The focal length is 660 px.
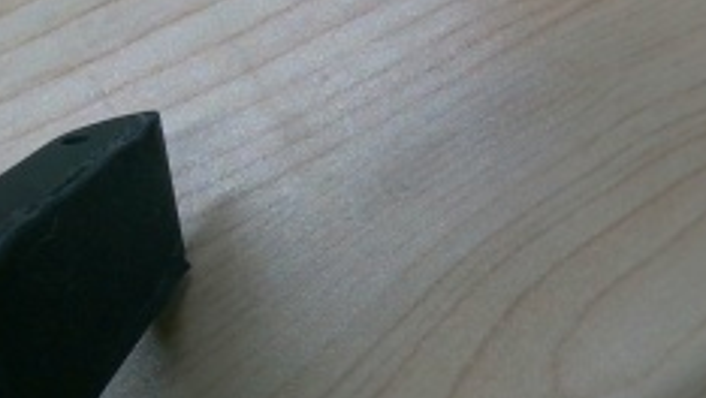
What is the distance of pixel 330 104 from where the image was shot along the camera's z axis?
10.8 cm

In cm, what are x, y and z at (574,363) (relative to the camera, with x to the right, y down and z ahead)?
(3.1, 2.3, 9.0)

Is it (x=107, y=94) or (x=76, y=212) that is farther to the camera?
(x=107, y=94)

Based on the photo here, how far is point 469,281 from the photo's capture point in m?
0.096

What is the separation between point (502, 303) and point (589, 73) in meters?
0.041

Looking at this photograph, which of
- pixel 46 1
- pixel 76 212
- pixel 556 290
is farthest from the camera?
pixel 46 1

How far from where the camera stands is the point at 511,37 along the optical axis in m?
0.108

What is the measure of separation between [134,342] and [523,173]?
2.29 inches

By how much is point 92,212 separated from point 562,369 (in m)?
0.063

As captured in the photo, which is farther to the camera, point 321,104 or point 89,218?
point 321,104

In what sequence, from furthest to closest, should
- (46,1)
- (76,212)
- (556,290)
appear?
(46,1)
(556,290)
(76,212)

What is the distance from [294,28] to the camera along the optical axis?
11.3cm

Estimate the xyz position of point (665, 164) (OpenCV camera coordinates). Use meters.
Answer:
(0.049, -0.005, 0.097)

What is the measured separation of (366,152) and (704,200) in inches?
2.10

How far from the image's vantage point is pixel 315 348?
0.314 feet

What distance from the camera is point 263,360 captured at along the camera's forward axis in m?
0.096

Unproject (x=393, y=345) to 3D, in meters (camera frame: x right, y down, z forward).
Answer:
(0.006, 0.021, 0.094)

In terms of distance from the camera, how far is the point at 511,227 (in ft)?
0.319

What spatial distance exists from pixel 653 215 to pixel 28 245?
0.080 m

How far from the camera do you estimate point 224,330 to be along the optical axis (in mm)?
98

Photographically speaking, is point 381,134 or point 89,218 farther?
point 381,134

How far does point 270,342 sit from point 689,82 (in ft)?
0.255

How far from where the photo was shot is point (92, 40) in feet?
0.382
